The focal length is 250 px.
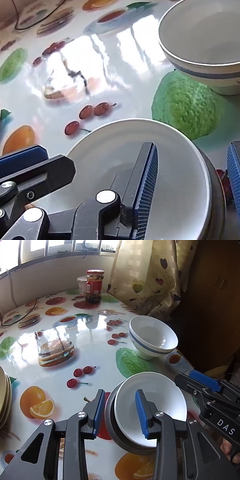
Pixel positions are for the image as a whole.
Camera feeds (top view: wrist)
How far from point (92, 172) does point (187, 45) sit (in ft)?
0.454

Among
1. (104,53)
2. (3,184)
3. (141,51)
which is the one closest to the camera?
(3,184)

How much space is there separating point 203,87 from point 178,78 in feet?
0.104

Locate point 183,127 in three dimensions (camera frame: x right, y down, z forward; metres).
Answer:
(0.059, 0.007, 0.224)

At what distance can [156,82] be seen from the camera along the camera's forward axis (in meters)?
0.271

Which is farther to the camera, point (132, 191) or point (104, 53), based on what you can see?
point (104, 53)

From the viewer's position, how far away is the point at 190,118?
0.742 ft

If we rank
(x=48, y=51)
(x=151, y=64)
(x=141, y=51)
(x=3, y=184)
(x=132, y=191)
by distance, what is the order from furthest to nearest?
(x=48, y=51) > (x=141, y=51) > (x=151, y=64) > (x=3, y=184) > (x=132, y=191)

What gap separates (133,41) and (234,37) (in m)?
0.159

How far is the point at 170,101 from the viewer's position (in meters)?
0.247

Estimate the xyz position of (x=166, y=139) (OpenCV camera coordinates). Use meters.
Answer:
(0.027, 0.012, 0.146)

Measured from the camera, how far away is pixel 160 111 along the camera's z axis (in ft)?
0.809

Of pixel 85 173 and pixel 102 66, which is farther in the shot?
pixel 102 66

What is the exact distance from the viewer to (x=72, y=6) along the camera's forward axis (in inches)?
20.15

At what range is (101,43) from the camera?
0.362 meters

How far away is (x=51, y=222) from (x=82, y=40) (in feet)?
1.170

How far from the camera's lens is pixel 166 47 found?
0.639 feet

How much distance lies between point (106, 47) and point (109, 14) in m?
0.100

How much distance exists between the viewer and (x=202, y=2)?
212 millimetres

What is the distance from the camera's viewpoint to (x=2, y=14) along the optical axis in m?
0.690

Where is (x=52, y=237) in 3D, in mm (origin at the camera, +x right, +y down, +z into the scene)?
(-24, 39, 74)

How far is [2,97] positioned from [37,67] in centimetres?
8.4

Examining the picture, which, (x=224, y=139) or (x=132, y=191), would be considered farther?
(x=224, y=139)
